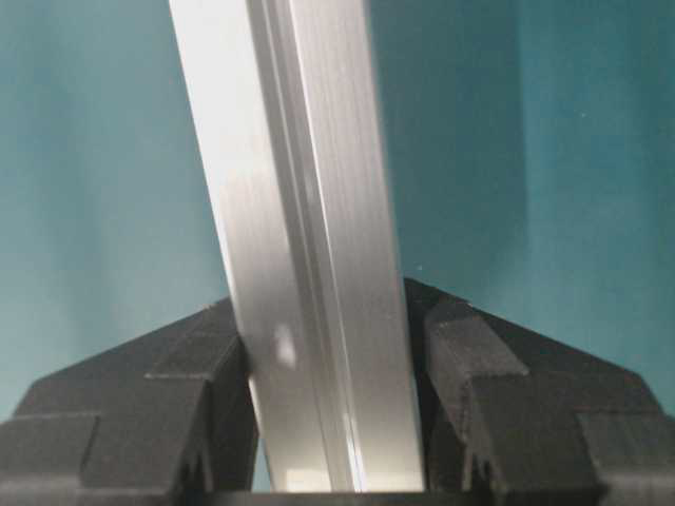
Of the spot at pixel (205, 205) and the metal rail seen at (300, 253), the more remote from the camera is the spot at pixel (205, 205).
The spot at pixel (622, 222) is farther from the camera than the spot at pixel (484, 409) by 0.18 meters.
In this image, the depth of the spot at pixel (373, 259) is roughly 0.12 meters.
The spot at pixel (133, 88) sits 0.26 meters from the camera.
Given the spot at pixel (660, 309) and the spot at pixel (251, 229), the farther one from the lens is the spot at pixel (660, 309).
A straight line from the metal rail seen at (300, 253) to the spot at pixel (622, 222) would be 0.19 meters long.
